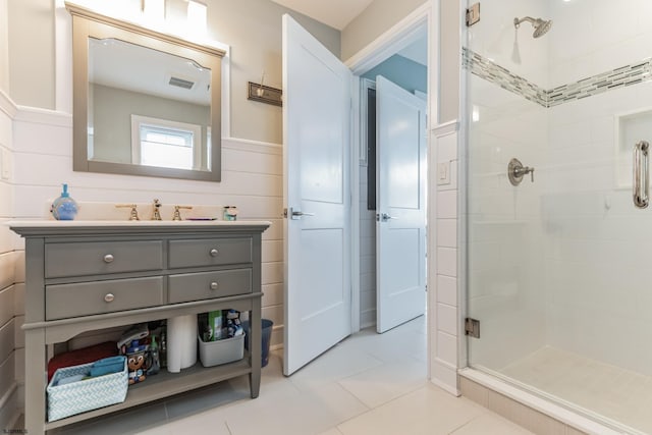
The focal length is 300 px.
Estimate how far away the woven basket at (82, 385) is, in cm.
115.2
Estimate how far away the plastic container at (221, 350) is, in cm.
154.1
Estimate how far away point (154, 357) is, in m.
1.446
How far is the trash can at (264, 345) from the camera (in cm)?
185.4
